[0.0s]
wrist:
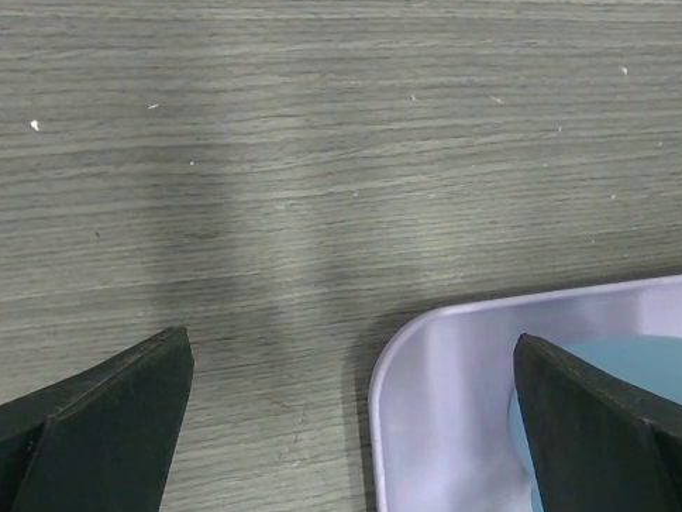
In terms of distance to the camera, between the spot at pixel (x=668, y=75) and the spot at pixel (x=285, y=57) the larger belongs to the spot at pixel (x=668, y=75).
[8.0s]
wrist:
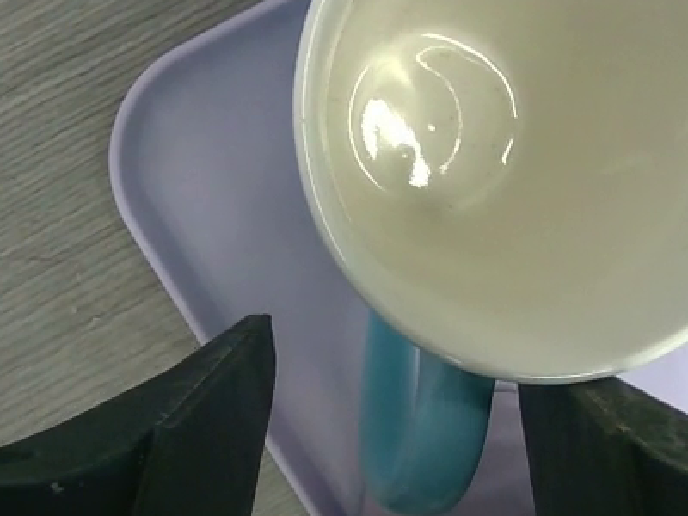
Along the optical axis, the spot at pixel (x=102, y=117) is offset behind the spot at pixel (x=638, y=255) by 78 mm.
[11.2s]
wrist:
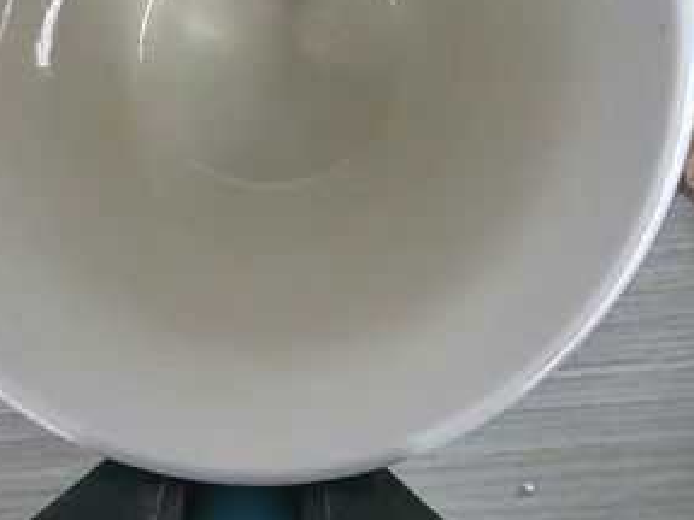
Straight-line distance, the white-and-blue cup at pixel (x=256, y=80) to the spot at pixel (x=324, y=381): 74 mm.
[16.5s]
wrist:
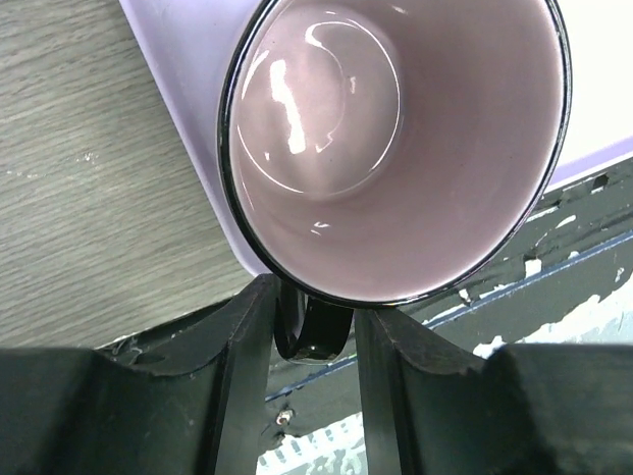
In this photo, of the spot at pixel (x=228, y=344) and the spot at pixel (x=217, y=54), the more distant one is the spot at pixel (x=217, y=54).
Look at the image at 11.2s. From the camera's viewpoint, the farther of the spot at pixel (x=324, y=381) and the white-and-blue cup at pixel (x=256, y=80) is the white-and-blue cup at pixel (x=256, y=80).
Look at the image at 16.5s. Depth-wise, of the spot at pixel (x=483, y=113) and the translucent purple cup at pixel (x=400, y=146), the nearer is the spot at pixel (x=483, y=113).
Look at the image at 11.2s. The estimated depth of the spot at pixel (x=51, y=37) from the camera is 112 mm.
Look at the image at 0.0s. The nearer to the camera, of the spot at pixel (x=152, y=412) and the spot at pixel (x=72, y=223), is the spot at pixel (x=152, y=412).
